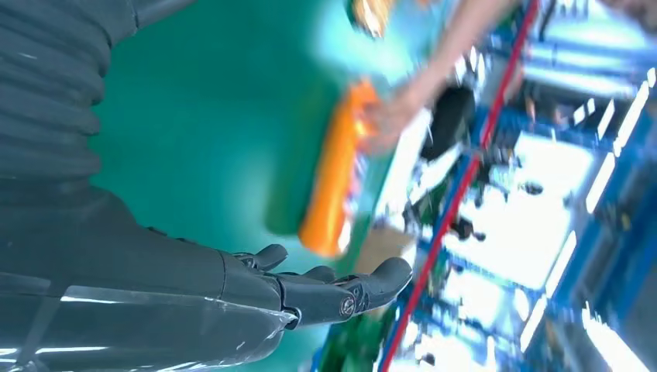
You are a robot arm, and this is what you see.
(1) am i right that the spot at (118, 56) is further from camera than the spot at (359, 222)
a. No b. Yes
Solution: a
(2) How long would a straight line from the spot at (118, 56) to the spot at (359, 222) be?
a. 67.9cm b. 114.5cm
Solution: a
